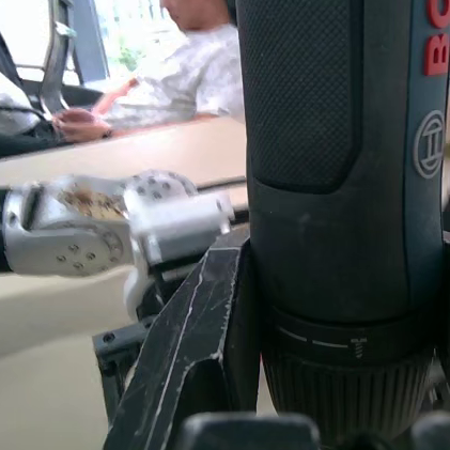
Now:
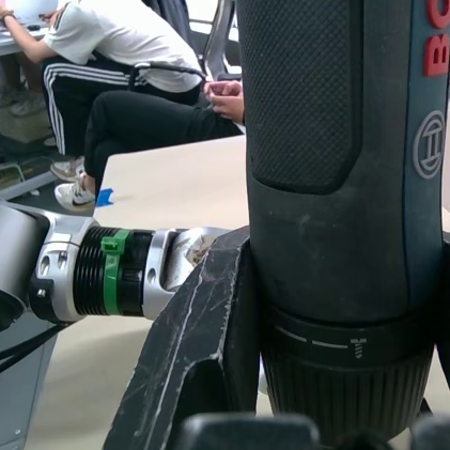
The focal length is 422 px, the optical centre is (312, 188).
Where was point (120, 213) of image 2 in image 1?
out of view
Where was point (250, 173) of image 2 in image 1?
on the gripper
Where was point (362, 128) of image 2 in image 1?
on the gripper
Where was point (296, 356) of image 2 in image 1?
on the gripper
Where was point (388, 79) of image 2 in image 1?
on the gripper
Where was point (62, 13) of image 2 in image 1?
out of view
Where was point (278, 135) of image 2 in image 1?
on the gripper
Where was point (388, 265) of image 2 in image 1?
on the gripper
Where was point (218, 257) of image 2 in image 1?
on the gripper
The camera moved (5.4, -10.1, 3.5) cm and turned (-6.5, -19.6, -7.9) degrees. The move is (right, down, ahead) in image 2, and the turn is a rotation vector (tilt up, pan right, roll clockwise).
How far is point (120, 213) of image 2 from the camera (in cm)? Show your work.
Match in image 1: out of view, so can't triangulate
Estimated depth ≈ 51.7 cm
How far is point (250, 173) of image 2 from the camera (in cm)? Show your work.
Match in image 1: it moves with the camera, so can't triangulate
Estimated depth ≈ 7.6 cm
